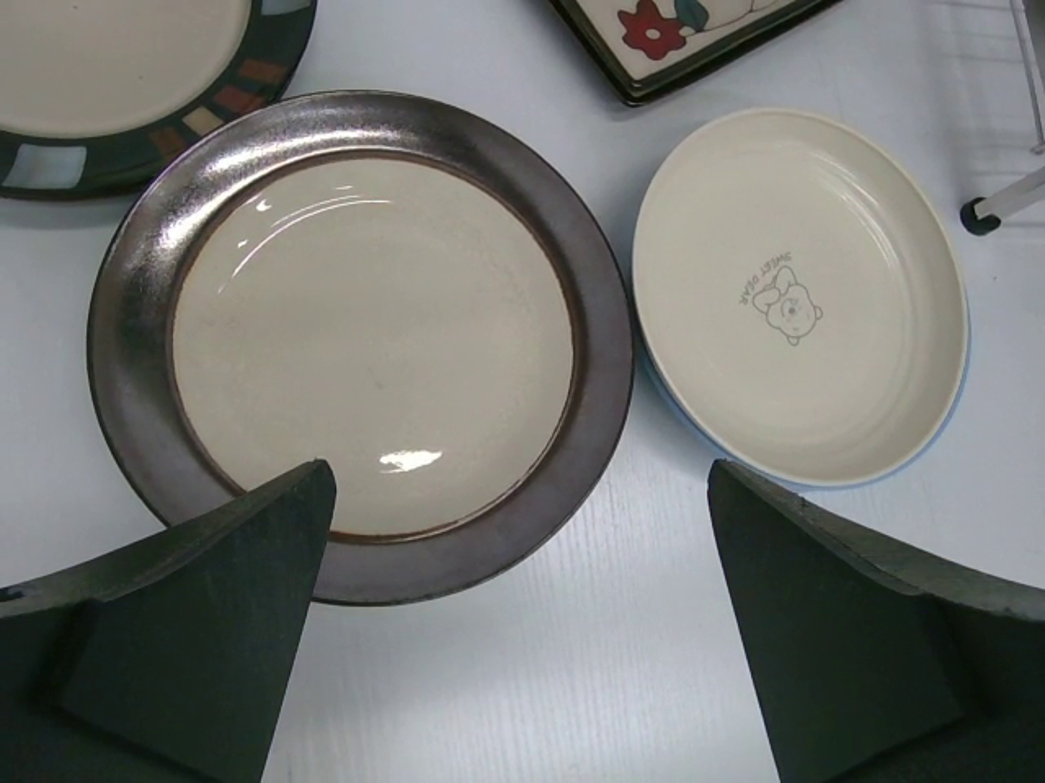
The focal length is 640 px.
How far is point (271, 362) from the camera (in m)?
0.28
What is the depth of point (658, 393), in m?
0.33
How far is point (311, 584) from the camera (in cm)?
13.4
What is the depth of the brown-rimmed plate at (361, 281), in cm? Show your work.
Actual size ≈ 22.2 cm
Edges: (124, 221), (606, 462)
Size in the image = √((606 − 124)² + (462 − 221)²) = 539 px
Distance = focal length × actual size / size in the image = 640 × 22.2 / 539 = 26.4 cm
